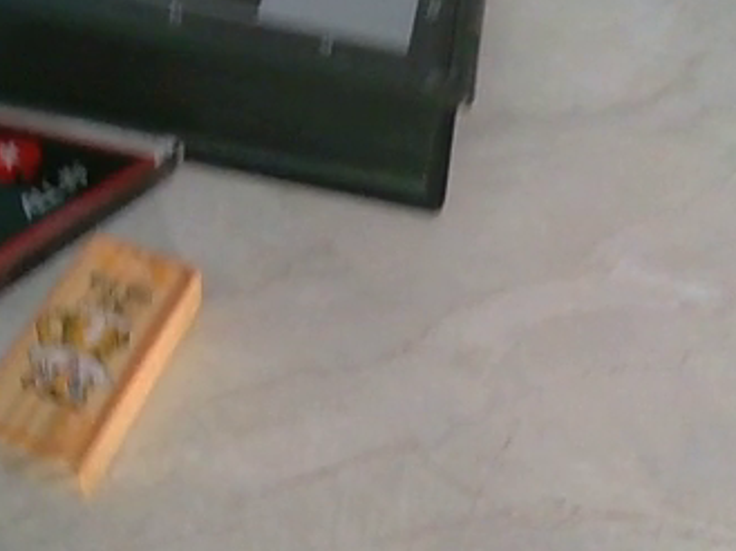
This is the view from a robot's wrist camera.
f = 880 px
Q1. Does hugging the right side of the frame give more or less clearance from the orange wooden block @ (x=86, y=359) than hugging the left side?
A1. more

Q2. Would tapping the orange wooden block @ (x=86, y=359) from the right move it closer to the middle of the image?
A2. no

